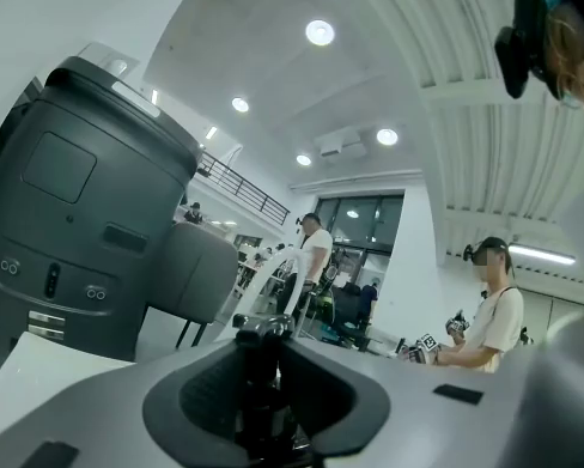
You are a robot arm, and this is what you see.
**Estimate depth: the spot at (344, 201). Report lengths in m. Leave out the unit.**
6.703

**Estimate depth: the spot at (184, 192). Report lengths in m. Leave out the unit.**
0.518

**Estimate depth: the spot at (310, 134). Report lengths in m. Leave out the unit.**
5.105

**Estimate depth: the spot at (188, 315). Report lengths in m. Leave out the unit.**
0.671

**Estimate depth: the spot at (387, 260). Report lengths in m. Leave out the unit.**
4.867

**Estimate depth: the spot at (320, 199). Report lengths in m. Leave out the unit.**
7.270

